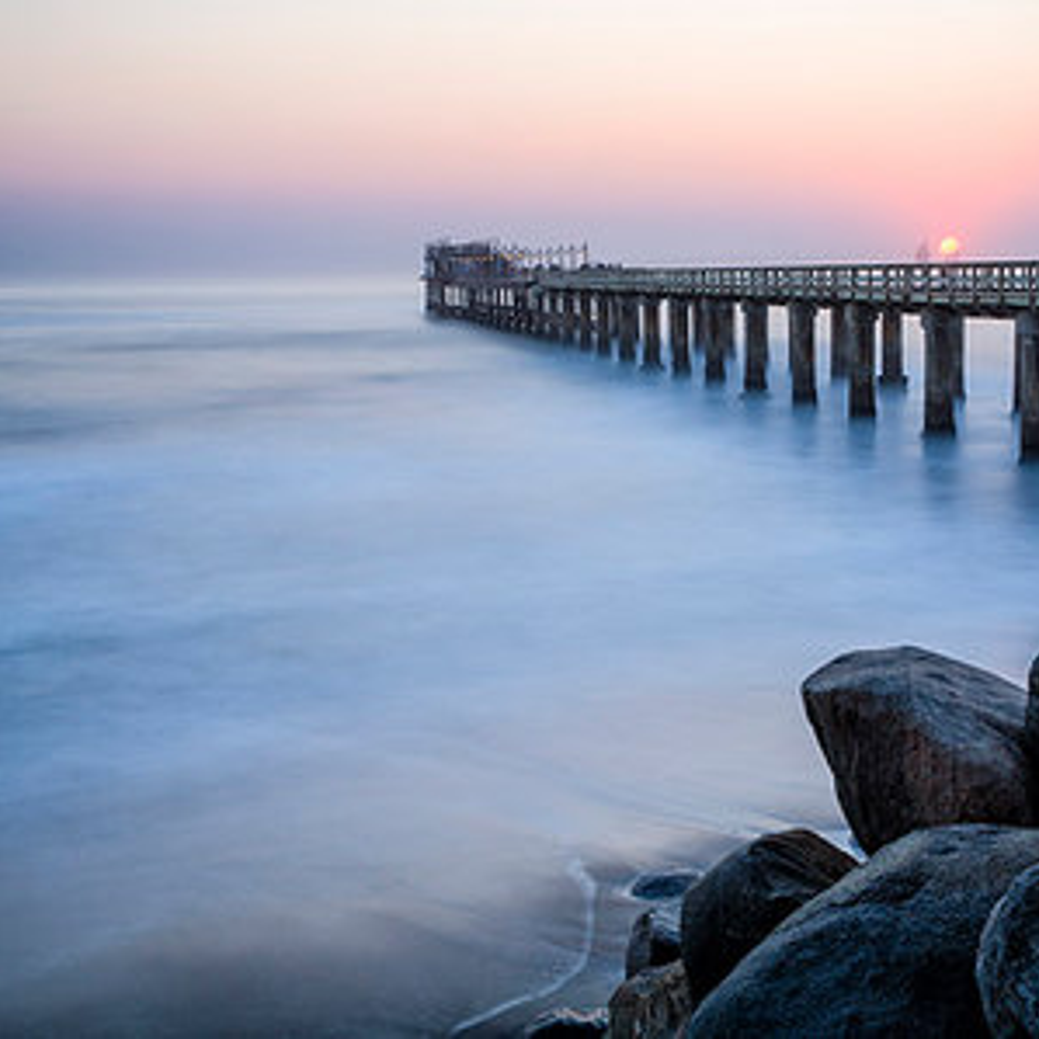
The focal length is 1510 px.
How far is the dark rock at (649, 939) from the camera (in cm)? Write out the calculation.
Endpoints: (653, 905), (653, 969)
Physical size ≈ 25.7 cm
Size in the image = 969 - 905 = 64 px
Depth = focal length · physical size / size in the image = 1510 · 25.7 / 64 = 606.4 cm
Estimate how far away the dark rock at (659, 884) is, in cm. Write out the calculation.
Endpoints: (627, 890), (698, 880)
Physical size ≈ 35.5 cm
Size in the image = √((698 - 627)² + (890 - 880)²) = 72 px
Depth = focal length · physical size / size in the image = 1510 · 35.5 / 72 = 744.5 cm
